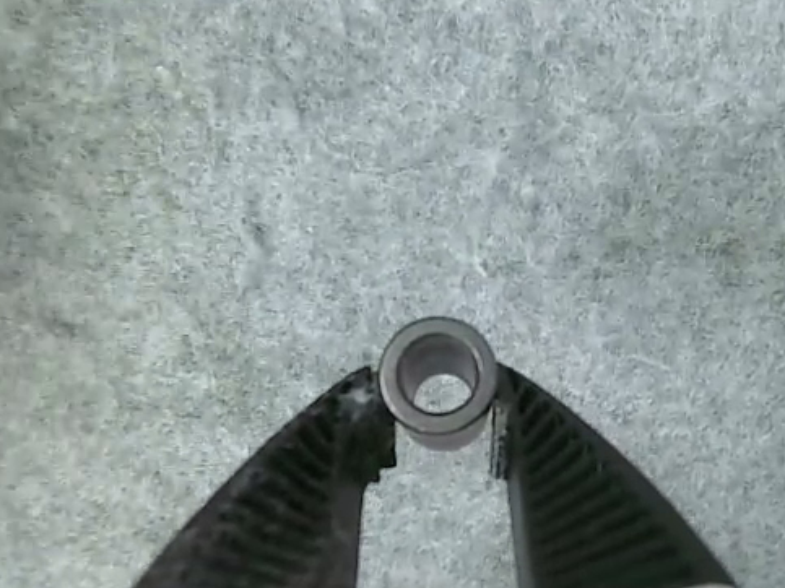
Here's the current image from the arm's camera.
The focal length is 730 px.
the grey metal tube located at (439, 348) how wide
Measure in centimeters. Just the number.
2.0
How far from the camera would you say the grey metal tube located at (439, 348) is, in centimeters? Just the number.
12.4
